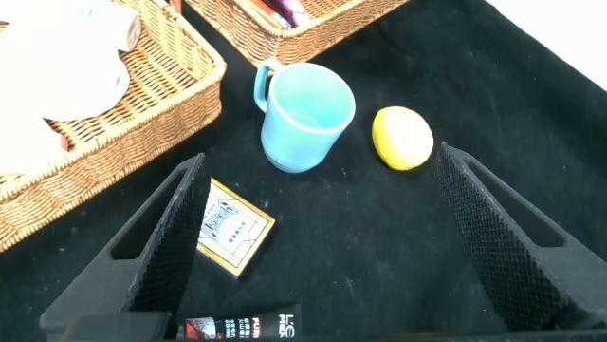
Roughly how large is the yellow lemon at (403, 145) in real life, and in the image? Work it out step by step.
Actual span ≈ 7.4 cm
Edges: (403, 106), (403, 170)
Span in pixels = 170 − 106 = 64 px
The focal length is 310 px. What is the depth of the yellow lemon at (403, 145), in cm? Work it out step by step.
Distance = focal length × actual span / span in pixels = 310 × 7.4 / 64 = 35.8 cm
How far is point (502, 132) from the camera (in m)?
0.453
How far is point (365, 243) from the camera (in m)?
0.319
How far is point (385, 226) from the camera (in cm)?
33.5
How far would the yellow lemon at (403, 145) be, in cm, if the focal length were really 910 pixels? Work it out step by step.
Distance = focal length × actual span / span in pixels = 910 × 7.4 / 64 = 105.2 cm
